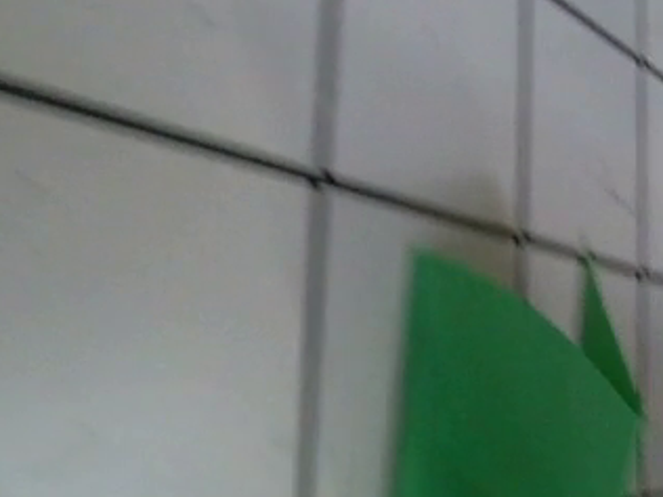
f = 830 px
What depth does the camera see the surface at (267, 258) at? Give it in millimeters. Approximately 211 millimeters.
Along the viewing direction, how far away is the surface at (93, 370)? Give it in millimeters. Approximately 175 millimeters.
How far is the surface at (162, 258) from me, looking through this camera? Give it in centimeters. Approximately 19.0 centimeters.
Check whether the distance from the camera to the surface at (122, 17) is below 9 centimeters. No.
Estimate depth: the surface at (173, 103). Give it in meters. Approximately 0.196 meters.
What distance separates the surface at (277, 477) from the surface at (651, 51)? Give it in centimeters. Approximately 29.0 centimeters.
